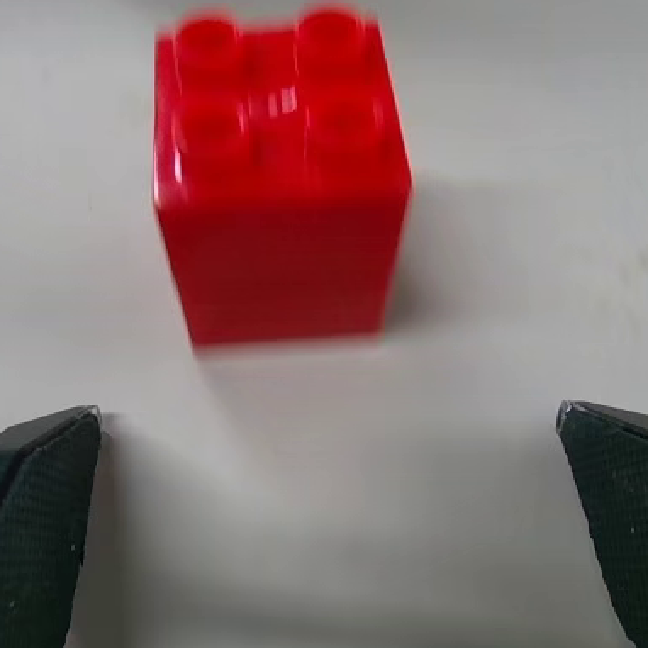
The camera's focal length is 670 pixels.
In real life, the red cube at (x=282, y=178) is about 4.5 centimeters long.
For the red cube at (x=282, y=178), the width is 3.1 centimeters.
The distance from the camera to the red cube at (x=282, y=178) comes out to 8.1 centimeters.
